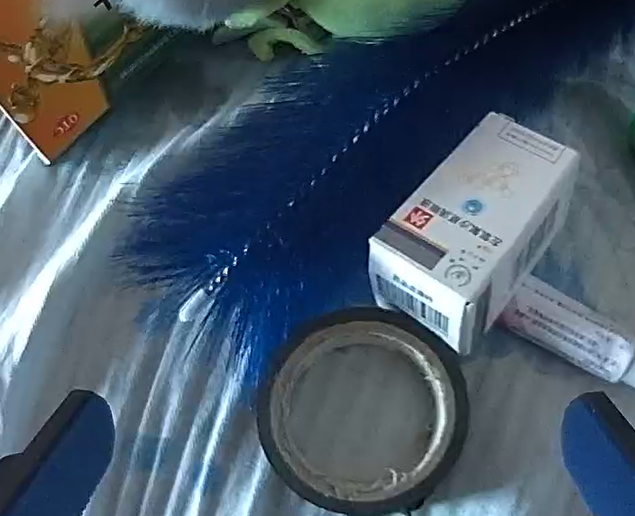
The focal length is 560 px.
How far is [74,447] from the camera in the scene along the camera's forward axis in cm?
9.4

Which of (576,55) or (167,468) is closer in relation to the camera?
(167,468)

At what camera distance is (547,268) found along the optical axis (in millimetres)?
164

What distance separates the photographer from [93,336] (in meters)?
0.160

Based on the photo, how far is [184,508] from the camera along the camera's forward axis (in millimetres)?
144

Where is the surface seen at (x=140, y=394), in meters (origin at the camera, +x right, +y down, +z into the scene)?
(-0.052, 0.040, 0.155)

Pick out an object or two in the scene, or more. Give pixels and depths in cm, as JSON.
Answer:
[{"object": "orange-green box", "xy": [42, 16], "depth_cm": 15.7}, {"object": "small white medicine box", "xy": [475, 224], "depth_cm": 13.3}, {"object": "blue feather", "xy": [394, 124], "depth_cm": 16.4}, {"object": "tube", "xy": [584, 341], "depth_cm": 14.6}, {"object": "black tape roll", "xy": [364, 424], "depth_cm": 14.9}]

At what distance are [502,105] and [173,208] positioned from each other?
0.363 feet

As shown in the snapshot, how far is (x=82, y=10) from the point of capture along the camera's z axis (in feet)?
0.535

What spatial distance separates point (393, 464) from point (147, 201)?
0.346ft

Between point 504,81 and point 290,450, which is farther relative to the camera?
point 504,81

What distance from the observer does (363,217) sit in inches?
6.30

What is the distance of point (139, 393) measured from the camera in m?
0.155

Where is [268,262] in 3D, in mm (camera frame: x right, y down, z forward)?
(-14, 1, 161)

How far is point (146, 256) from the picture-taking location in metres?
0.164

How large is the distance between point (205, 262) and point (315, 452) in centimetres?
6.3

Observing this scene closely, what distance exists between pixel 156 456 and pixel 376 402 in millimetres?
65
